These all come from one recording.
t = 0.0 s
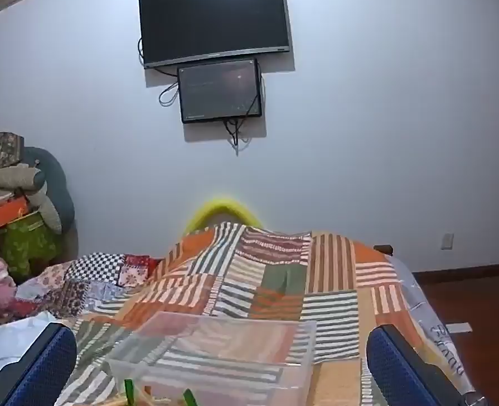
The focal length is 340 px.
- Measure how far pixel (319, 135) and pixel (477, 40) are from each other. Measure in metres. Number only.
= 1.14
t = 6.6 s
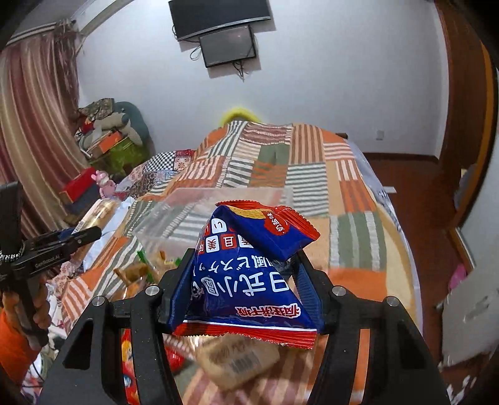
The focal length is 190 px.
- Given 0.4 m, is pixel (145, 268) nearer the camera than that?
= yes
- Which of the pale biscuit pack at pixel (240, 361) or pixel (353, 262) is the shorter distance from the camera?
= pale biscuit pack at pixel (240, 361)
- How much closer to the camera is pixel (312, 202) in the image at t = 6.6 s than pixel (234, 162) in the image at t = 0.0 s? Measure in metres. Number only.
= 1.31
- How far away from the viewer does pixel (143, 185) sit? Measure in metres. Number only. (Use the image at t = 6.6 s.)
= 1.05
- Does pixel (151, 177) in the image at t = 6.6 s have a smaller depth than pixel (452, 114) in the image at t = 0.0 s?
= yes
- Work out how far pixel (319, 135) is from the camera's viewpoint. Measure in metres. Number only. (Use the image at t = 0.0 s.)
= 1.68
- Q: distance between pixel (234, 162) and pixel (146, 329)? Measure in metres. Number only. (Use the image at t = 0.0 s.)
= 1.32
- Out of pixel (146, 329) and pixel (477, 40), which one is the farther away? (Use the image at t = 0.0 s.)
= pixel (477, 40)
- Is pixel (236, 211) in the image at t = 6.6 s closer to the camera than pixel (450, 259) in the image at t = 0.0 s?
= yes
